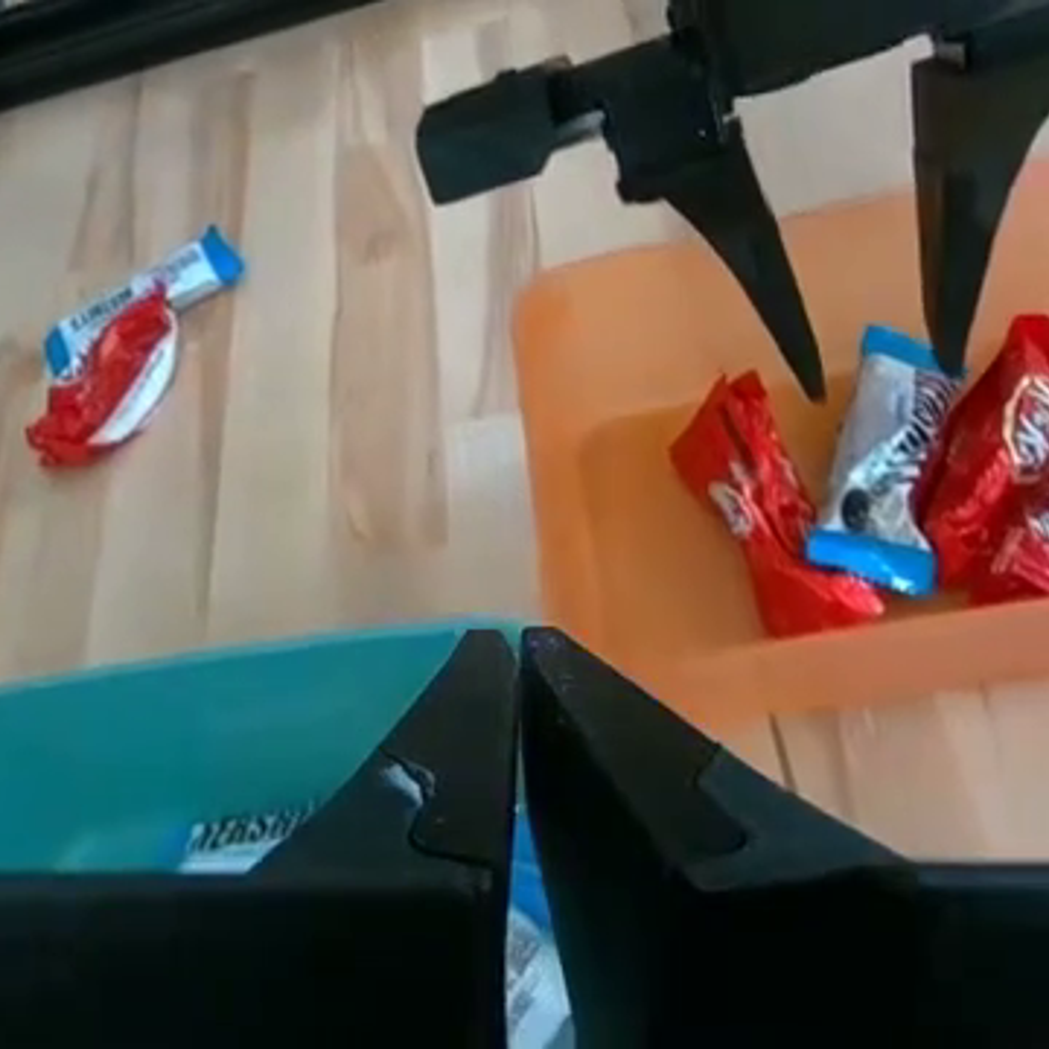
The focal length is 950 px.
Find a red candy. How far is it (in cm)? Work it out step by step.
Position in the image: (1009, 412)
Edge pixels: (947, 419), (1038, 481)
Size in the image = sqrt((1038 - 947)^2 + (481 - 419)^2) = 110 px
Actual size: about 2.9 cm
Distance = focal length * actual size / size in the image = 950 * 2.9 / 110 = 25.0 cm
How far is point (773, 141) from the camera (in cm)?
36.7
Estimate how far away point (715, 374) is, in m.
0.31
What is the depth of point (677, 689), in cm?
21.8
